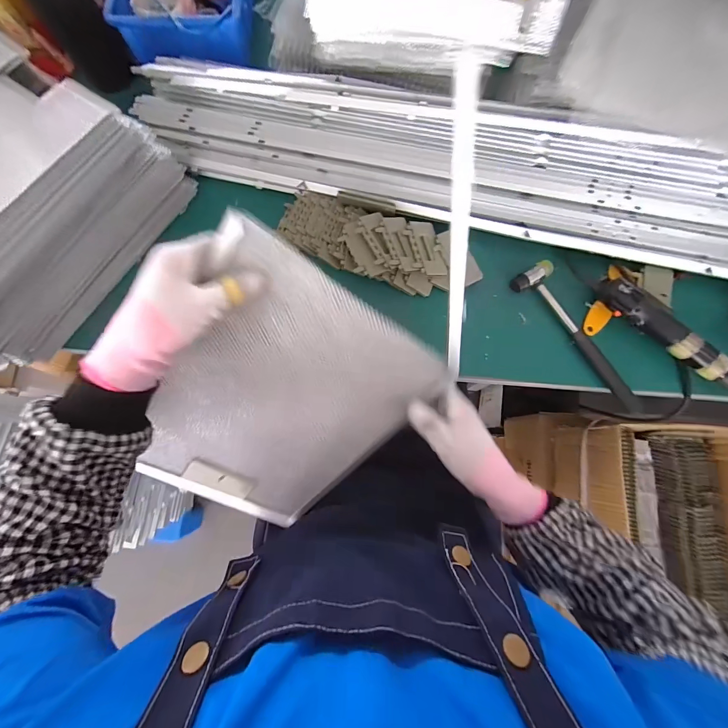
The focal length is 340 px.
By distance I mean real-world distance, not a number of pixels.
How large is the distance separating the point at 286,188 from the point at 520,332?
0.422 meters

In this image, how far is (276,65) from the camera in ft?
1.861

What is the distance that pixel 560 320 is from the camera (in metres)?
0.487

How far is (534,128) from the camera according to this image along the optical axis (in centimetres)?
47.9

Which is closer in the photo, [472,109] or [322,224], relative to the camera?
[472,109]

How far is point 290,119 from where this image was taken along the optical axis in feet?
1.675

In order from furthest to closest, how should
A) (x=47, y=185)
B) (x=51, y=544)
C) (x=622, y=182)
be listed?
(x=622, y=182) > (x=47, y=185) > (x=51, y=544)

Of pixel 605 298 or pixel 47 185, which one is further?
pixel 605 298

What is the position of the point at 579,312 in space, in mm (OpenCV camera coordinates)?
(321, -77, 501)

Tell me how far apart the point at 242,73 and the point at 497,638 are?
689 mm

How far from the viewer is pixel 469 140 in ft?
0.783

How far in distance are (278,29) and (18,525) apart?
27.97 inches

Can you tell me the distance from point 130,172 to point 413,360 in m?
0.450

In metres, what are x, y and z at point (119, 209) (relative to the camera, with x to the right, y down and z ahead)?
(-0.335, -0.211, 0.460)

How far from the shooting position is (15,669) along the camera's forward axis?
0.195 m

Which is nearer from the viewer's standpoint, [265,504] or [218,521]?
[265,504]

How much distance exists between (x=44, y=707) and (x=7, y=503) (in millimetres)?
149

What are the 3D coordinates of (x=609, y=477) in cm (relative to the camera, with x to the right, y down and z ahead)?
(41.3, 19.1, 56.4)

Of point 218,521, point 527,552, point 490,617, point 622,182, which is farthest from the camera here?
point 218,521

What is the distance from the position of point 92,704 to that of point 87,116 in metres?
0.528

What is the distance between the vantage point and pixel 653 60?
0.418 meters

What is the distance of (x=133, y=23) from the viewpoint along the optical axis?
52.8 centimetres

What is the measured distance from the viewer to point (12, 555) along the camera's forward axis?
24.6cm
